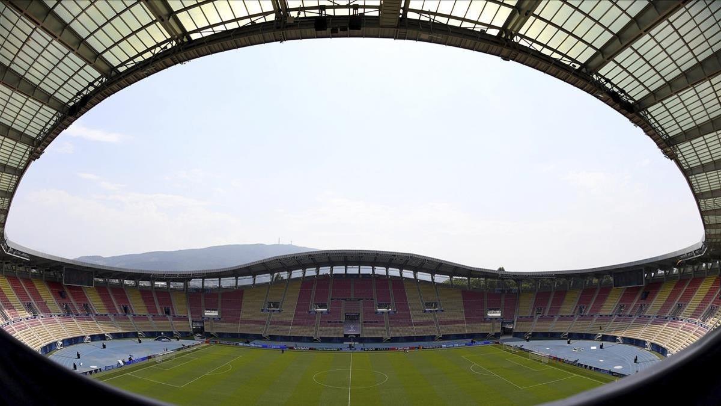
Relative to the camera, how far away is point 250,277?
70.3 metres

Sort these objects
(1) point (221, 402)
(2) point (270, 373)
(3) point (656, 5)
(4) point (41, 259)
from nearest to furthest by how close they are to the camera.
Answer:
(3) point (656, 5)
(1) point (221, 402)
(2) point (270, 373)
(4) point (41, 259)

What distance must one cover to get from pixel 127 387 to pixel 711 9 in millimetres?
44617

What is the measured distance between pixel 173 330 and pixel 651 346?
66.3 meters

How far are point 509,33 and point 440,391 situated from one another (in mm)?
28074

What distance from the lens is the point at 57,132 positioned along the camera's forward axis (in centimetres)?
2645

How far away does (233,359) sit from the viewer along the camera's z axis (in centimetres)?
4528

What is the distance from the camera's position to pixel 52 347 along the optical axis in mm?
43844

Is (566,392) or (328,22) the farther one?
(566,392)

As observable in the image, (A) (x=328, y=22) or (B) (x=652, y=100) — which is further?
(B) (x=652, y=100)

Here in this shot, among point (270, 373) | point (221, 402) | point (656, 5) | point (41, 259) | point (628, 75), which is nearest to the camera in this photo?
point (656, 5)

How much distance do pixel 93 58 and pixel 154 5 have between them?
689 cm

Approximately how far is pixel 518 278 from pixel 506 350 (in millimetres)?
21155

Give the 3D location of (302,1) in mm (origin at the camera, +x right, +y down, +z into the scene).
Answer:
(-2616, -9082, 17516)

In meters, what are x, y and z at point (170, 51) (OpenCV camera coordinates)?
(-9.90, -7.91, 20.28)

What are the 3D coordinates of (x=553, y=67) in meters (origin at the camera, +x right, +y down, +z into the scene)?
(10.60, -7.47, 21.36)

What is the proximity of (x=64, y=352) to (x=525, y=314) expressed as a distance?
215 feet

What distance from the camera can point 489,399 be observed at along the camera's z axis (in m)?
30.6

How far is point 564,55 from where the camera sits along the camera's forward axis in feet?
70.5

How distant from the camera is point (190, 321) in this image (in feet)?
209

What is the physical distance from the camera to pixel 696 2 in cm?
1766

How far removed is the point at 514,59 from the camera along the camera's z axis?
20.5 metres
